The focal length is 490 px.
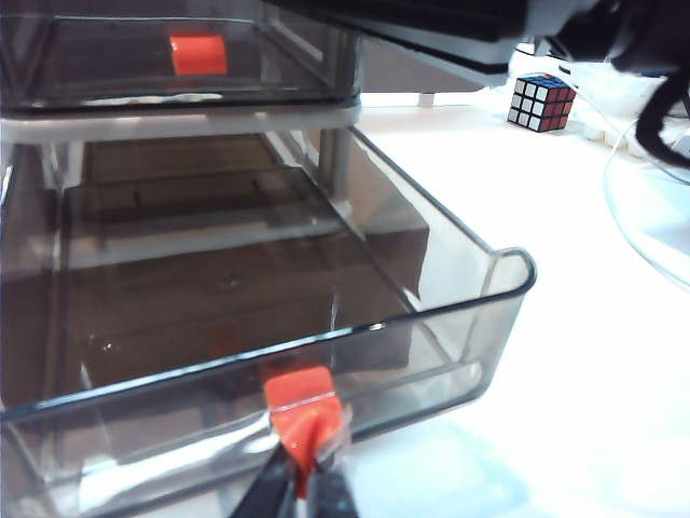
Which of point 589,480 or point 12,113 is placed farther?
point 589,480

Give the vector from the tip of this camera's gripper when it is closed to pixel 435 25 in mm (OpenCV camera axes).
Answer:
(30, -97, 29)

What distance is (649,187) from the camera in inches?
22.08

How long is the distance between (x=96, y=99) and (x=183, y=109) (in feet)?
0.10

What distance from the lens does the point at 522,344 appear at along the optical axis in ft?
1.02

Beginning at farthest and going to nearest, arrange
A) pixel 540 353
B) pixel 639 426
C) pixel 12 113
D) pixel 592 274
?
pixel 592 274 > pixel 540 353 > pixel 639 426 > pixel 12 113

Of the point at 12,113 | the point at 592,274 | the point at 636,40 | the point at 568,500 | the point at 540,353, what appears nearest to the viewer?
the point at 636,40

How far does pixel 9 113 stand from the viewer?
16.3cm

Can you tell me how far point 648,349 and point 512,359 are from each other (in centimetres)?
9.6

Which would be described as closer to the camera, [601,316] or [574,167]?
[601,316]

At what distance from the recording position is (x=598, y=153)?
654 mm

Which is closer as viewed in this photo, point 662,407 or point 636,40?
point 636,40

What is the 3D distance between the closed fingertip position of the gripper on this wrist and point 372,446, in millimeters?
154

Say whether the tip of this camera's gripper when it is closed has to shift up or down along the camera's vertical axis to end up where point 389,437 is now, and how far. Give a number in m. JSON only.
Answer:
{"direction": "down", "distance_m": 0.050}

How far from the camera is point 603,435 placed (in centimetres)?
25.6

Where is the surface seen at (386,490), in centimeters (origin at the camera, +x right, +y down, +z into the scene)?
(1.4, 10.3, 22.0)

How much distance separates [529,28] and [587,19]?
2.3 cm

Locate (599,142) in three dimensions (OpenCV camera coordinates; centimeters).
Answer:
(34.3, -16.4, 68.7)

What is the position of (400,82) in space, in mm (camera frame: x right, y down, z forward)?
(66, -253, 699)

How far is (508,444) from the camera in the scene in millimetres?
247

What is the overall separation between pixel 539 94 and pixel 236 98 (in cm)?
59.1

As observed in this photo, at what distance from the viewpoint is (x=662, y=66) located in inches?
4.95

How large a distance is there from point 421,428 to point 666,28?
0.650 feet

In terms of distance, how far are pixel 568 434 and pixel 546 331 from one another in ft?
0.27

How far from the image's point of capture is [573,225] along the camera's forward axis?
0.46 meters

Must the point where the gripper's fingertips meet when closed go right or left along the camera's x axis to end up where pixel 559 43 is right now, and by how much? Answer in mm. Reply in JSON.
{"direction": "right", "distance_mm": 64}

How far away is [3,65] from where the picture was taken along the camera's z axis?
0.16m
